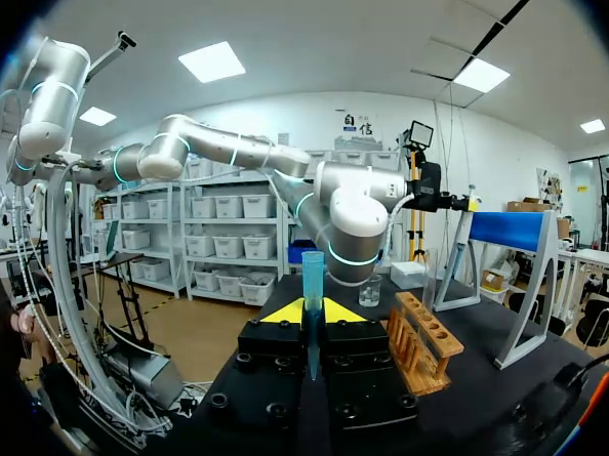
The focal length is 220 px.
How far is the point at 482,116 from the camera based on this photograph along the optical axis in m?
2.185

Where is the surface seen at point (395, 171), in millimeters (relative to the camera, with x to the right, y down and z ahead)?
(189, -118, 414)

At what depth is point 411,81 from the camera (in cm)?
194.8

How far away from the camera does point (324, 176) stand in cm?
42.5

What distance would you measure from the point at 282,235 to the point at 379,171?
66.86 inches

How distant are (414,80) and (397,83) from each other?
9.27 inches

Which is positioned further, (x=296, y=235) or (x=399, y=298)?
(x=296, y=235)

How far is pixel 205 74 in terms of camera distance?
5.935 ft

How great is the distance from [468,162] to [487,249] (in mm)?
1238

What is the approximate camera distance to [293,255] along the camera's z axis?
6.623 ft

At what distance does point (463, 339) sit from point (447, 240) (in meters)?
2.556

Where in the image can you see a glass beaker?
(370, 290)

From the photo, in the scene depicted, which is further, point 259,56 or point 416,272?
point 259,56

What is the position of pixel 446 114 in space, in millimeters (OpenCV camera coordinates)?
(2002, -1612, 2266)

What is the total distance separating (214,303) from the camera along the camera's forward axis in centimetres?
218.5

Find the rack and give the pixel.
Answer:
[424, 335]

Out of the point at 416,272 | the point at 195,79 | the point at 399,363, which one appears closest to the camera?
the point at 399,363

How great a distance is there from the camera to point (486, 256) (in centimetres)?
226.4

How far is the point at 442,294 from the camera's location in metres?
0.468
